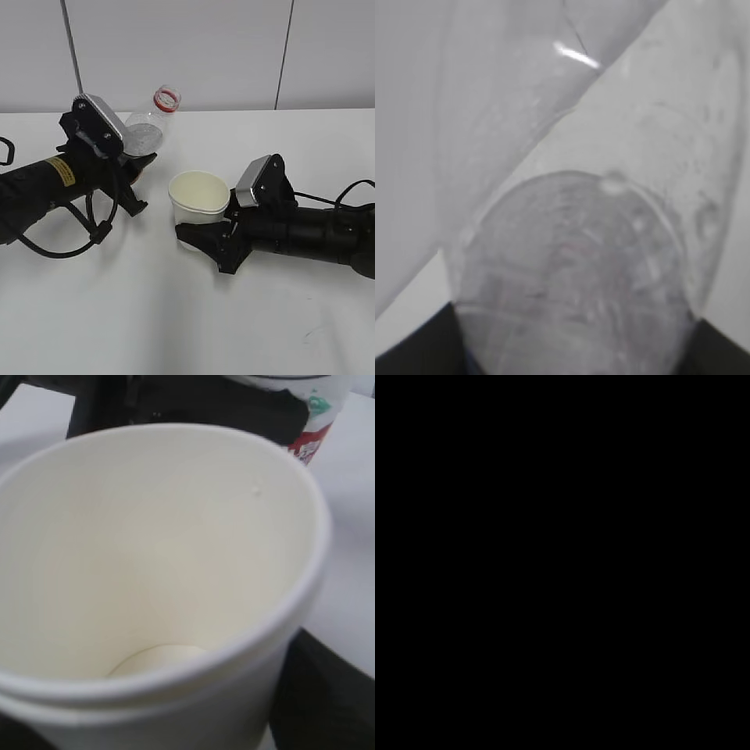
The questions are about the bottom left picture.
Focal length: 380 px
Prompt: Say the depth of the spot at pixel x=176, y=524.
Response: 124 mm

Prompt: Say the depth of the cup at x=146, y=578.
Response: 138 mm

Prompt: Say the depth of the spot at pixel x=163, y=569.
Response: 136 mm

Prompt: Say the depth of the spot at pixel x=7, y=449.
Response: 397 mm

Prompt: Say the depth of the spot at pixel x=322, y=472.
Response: 302 mm

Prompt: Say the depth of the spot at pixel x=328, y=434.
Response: 356 mm

